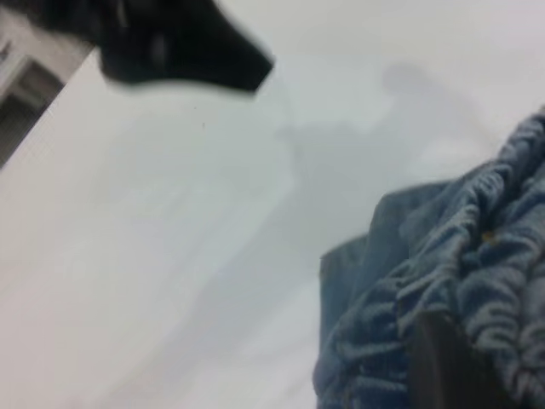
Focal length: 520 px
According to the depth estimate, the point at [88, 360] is 0.41m from the camera.
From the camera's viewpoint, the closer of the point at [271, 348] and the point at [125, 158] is the point at [271, 348].
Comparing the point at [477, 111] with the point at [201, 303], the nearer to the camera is the point at [477, 111].
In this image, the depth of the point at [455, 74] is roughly 0.33m.
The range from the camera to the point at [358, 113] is 0.36m.
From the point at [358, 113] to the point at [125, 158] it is 0.27m.
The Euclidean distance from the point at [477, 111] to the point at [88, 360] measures 0.33m.
